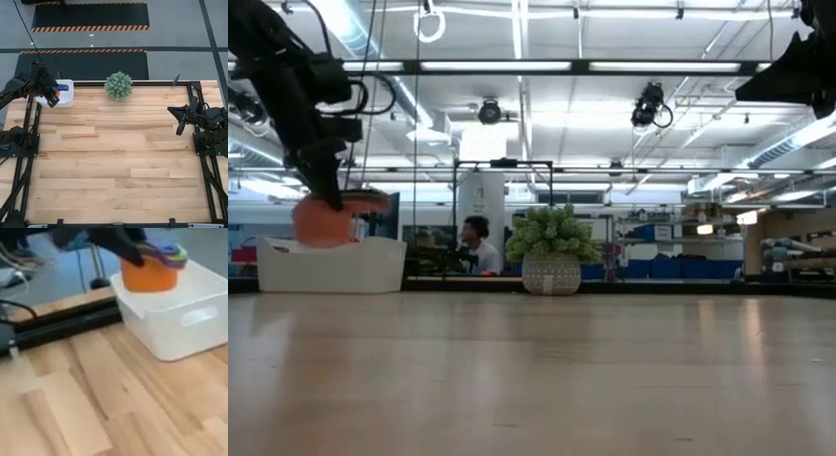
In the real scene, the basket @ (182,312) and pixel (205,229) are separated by 4.329 metres, point to point.
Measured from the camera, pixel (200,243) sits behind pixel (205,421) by 3.758 metres.
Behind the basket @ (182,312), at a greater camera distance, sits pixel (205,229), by 4.092 metres.
